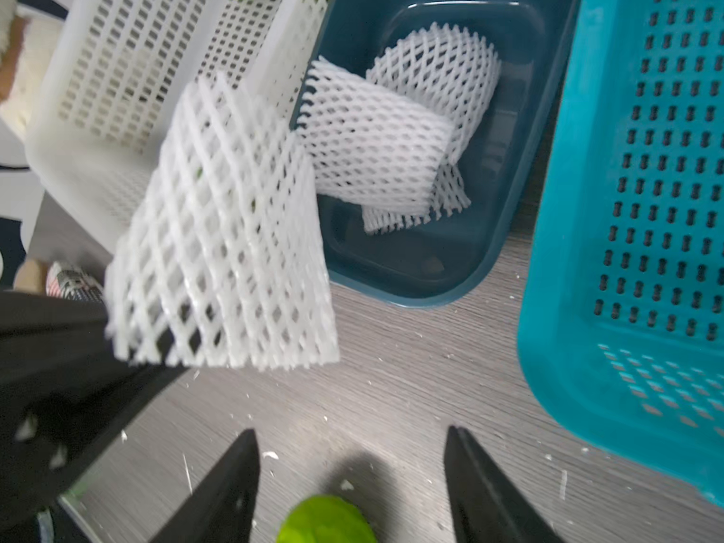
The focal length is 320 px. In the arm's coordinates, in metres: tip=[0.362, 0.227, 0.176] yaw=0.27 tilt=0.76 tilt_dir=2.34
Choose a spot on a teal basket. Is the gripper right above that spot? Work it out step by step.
Teal basket: at (675, 330)
Where the gripper would land: (450, 372)
Offset right in the picture ≈ 0.130 m
Offset up in the picture ≈ 0.031 m
Picture right, in the arm's axes = (cos(yaw), sin(yaw)) = (cos(0.27), sin(0.27)) = (0.964, 0.267)
Picture up, in the arm's axes = (-sin(yaw), cos(yaw)) = (-0.267, 0.964)
Move = offset right × picture right + offset up × picture up = 0.130 × (0.964, 0.267) + 0.031 × (-0.267, 0.964) = (0.117, 0.065) m
Goal = tip + move = (0.362, 0.227) + (0.117, 0.065) = (0.479, 0.292) m
Length of the move = √(0.117² + 0.065²) = 0.134 m
Lined up (within 0.02 m)? 0.134 ≥ 0.02, so no
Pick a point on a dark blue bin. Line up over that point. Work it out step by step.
Dark blue bin: at (415, 252)
Where the gripper would land: (450, 372)
Offset right in the picture ≈ -0.023 m
Offset up in the picture ≈ 0.085 m
Picture right, in the arm's axes = (cos(yaw), sin(yaw)) = (cos(0.27), sin(0.27)) = (0.964, 0.267)
Picture up, in the arm's axes = (-sin(yaw), cos(yaw)) = (-0.267, 0.964)
Move = offset right × picture right + offset up × picture up = -0.023 × (0.964, 0.267) + 0.085 × (-0.267, 0.964) = (-0.045, 0.076) m
Goal = tip + move = (0.362, 0.227) + (-0.045, 0.076) = (0.317, 0.303) m
Length of the move = √((-0.045)² + 0.076²) = 0.088 m
Lined up already (within 0.02 m)? 0.088 ≥ 0.02, so no
